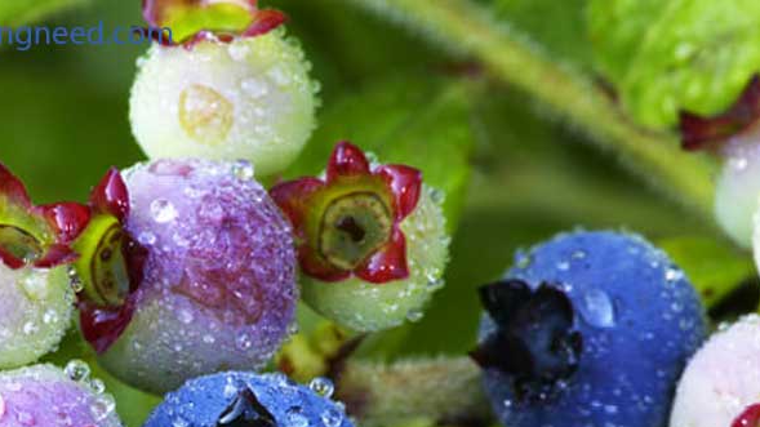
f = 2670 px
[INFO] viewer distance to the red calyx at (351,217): 129 mm
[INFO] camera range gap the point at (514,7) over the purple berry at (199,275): 44 mm
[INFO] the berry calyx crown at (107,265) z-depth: 125 mm
